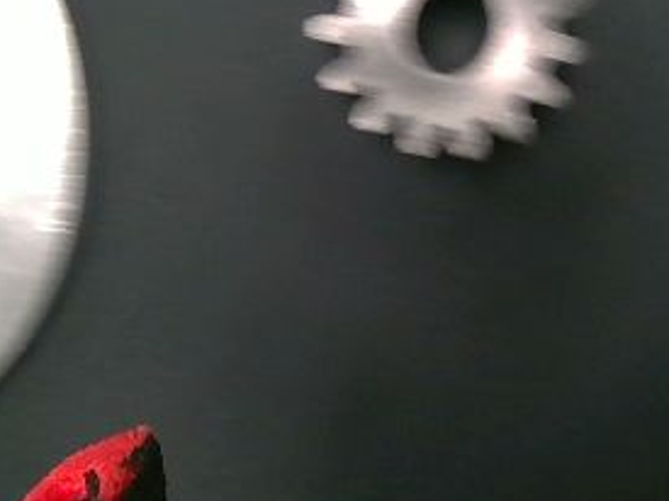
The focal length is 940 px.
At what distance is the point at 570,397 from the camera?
180 millimetres

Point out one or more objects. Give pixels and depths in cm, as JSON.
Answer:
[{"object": "loose gear", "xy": [448, 23], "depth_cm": 16.7}]

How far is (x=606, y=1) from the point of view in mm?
166

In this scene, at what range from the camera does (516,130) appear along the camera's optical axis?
0.488 feet

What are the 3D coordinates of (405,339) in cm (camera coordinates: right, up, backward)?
(1.4, -1.7, -18.0)

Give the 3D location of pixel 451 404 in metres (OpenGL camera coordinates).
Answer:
(0.023, -0.030, -0.182)

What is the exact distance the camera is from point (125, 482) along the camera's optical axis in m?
0.088

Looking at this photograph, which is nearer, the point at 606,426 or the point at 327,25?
the point at 327,25

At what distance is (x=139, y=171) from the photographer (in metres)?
0.175

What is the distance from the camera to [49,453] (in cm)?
18.6

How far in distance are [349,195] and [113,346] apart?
53mm

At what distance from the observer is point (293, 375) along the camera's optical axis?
182mm

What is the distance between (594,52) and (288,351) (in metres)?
0.080

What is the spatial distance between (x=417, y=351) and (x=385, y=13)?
0.218ft

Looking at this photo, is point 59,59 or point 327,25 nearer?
point 327,25

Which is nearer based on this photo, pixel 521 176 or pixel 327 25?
pixel 327 25

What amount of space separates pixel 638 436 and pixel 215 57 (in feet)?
0.357

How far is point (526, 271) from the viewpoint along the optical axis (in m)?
0.176
